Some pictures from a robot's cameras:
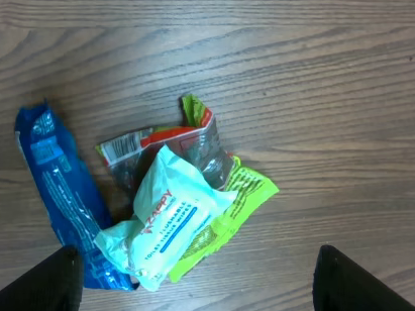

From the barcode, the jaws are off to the right as seen in the photo.
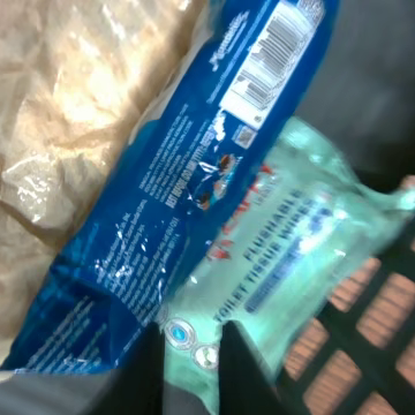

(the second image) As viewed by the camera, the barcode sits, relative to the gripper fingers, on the right.
